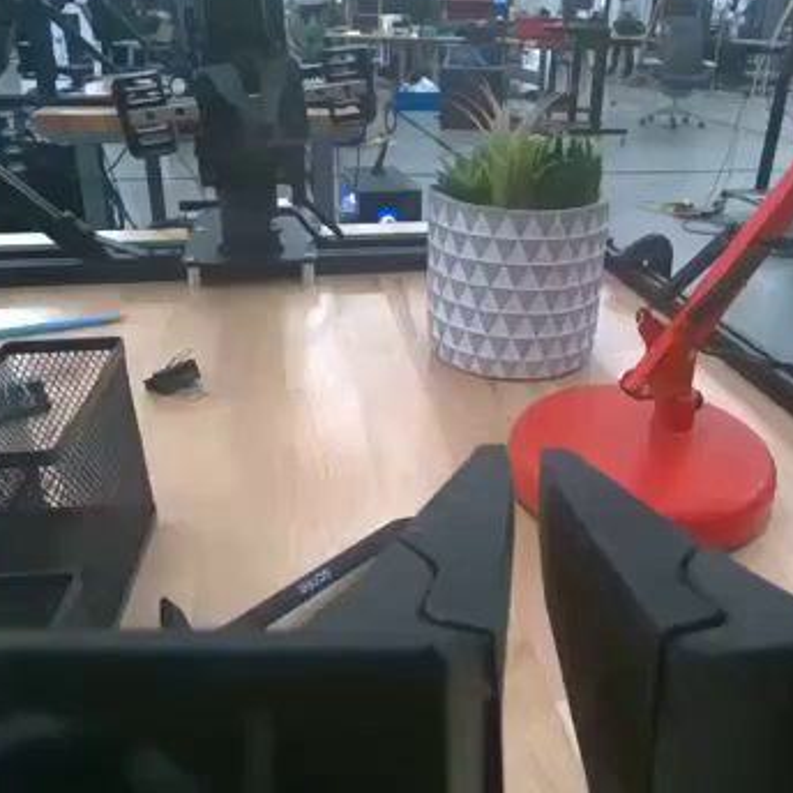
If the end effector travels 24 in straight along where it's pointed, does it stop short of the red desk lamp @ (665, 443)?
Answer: no
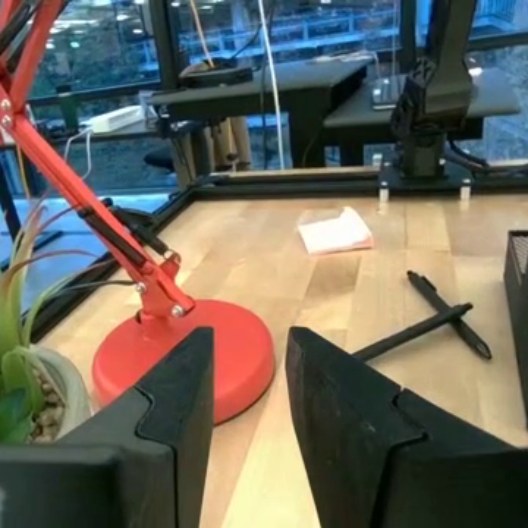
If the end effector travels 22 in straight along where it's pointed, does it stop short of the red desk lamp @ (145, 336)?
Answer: no
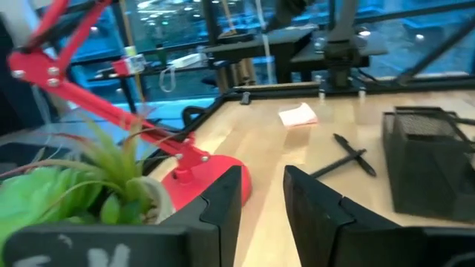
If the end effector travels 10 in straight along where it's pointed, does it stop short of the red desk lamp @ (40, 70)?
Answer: no
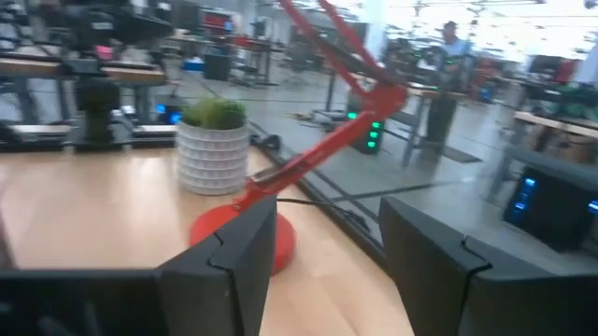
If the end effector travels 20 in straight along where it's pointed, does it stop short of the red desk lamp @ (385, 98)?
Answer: no
